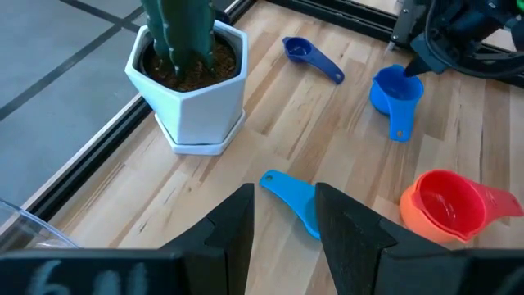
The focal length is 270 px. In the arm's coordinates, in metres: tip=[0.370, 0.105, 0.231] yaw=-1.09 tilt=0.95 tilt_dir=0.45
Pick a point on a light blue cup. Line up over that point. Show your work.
Light blue cup: at (295, 197)
Going straight down, the gripper lands at: (264, 281)
Gap right in the picture ≈ 0.037 m
Gap up in the picture ≈ 0.093 m
Picture right, in the arm's axes = (cos(yaw), sin(yaw)) = (cos(-1.09), sin(-1.09)) = (0.462, -0.887)
Picture up, in the arm's axes = (-sin(yaw), cos(yaw)) = (0.887, 0.462)
Move = gap right * picture right + gap up * picture up = 0.037 * (0.462, -0.887) + 0.093 * (0.887, 0.462) = (0.100, 0.010) m
Goal = tip + move = (0.370, 0.105) + (0.100, 0.010) = (0.470, 0.115) m
Length of the move = sqrt(0.100^2 + 0.010^2) = 0.100 m
Lined up before moving (within 0.02 m)? 0.100 >= 0.02, so no
